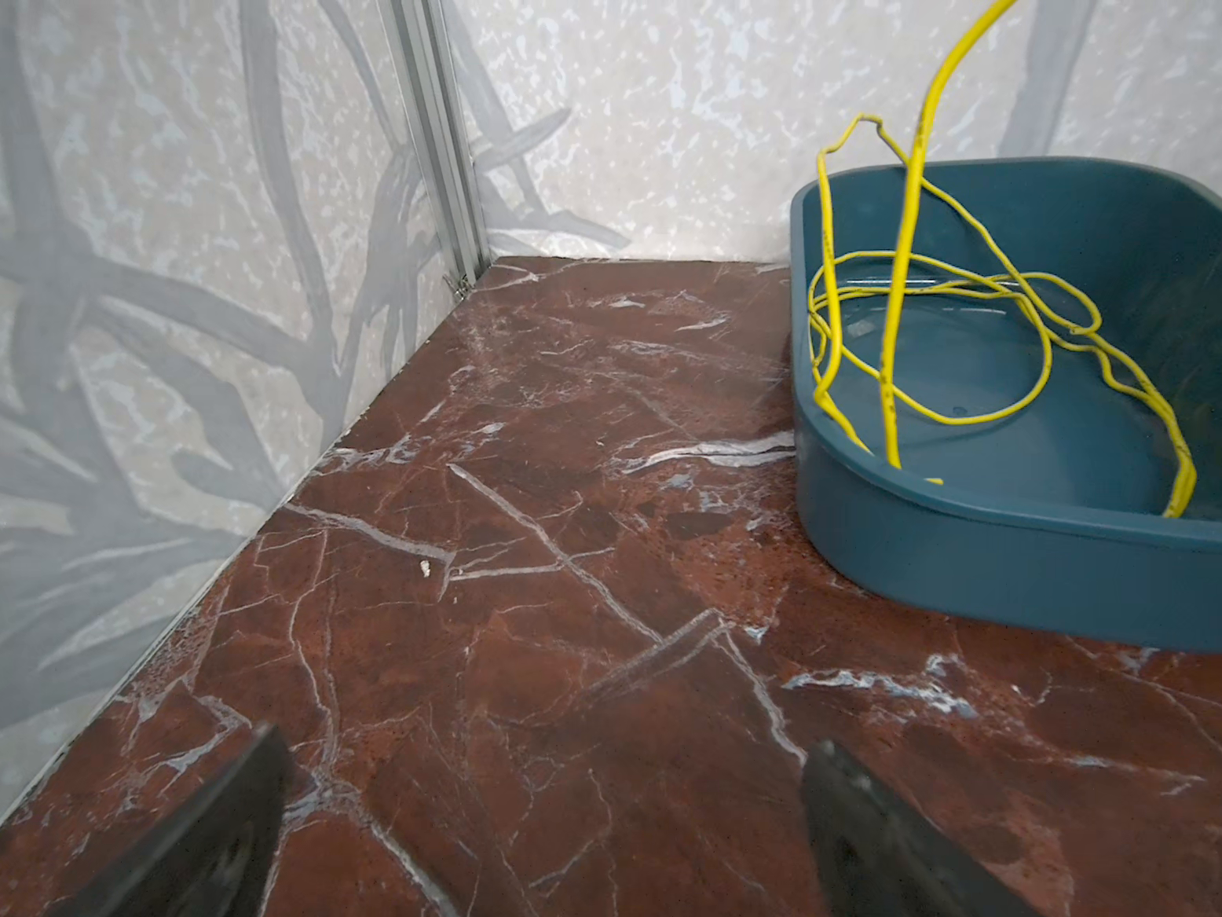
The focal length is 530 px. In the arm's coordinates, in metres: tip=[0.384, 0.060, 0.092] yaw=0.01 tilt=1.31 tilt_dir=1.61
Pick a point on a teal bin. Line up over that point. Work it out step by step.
Teal bin: pixel (1014, 555)
Going straight down, the gripper lands at: (576, 898)
Gap right in the picture ≈ 0.133 m
Gap up in the picture ≈ 0.059 m
Picture right, in the arm's axes = (cos(yaw), sin(yaw)) = (cos(0.01), sin(0.01)) = (1.000, 0.010)
Picture up, in the arm's axes = (-sin(yaw), cos(yaw)) = (-0.010, 1.000)
Move = gap right × picture right + gap up × picture up = 0.133 × (1.000, 0.010) + 0.059 × (-0.010, 1.000) = (0.132, 0.060) m
Target = tip + move = (0.384, 0.060) + (0.132, 0.060) = (0.516, 0.120) m
Distance to move = √(0.132² + 0.060²) = 0.145 m
Lined up before the move (within 0.02 m)? 0.145 ≥ 0.02, so no
